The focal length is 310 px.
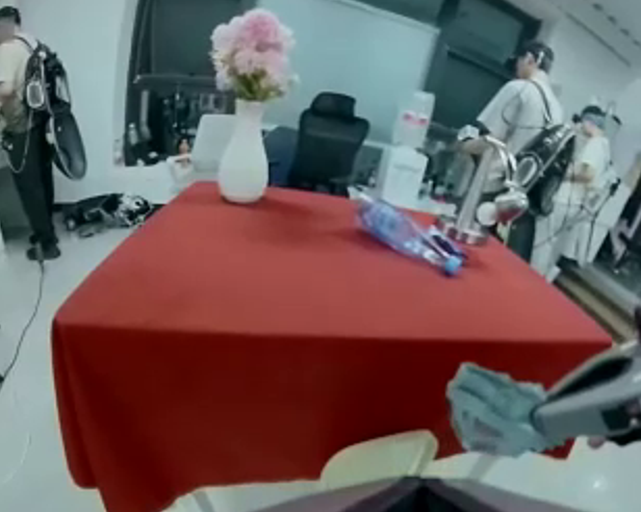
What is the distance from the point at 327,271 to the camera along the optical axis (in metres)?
0.450

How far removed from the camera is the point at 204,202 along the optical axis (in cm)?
66.9

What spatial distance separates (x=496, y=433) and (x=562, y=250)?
11.719 ft

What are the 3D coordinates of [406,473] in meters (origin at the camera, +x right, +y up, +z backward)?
(0.130, -0.369, -0.436)

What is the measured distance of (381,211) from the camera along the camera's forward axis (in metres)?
0.573

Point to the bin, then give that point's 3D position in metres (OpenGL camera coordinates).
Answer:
[369,458], at (0.056, -0.284, -0.381)

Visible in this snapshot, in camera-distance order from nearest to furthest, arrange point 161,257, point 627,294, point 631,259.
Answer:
1. point 161,257
2. point 627,294
3. point 631,259

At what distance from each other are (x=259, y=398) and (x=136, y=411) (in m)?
0.150

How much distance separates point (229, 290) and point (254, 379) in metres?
0.109

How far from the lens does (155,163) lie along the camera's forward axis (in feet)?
8.992

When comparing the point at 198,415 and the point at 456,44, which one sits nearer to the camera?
the point at 198,415

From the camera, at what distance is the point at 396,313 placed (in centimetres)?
37.1

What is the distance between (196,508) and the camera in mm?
504

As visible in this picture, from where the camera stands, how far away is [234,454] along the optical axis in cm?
37.2

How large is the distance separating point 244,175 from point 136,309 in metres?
0.407

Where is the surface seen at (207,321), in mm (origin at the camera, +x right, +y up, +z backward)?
(-115, -62, -318)

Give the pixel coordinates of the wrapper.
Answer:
(494, 411)

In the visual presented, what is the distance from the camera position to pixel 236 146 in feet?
2.157

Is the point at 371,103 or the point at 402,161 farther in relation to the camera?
the point at 371,103
